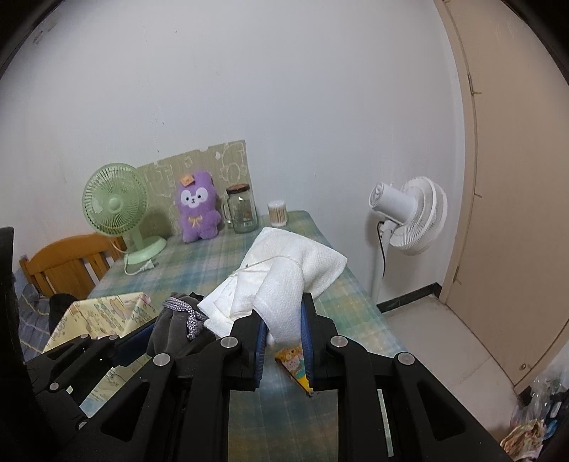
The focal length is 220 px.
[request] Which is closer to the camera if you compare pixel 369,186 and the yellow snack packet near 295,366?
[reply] The yellow snack packet near 295,366 is in front.
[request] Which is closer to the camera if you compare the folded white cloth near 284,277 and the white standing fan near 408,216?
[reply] The folded white cloth is in front.
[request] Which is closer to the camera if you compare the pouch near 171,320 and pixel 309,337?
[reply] Pixel 309,337 is in front.
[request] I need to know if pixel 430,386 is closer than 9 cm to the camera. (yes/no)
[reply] Yes.
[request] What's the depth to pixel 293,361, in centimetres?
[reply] 24.4 cm or so.
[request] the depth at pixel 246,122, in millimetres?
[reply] I'd estimate 634 mm.
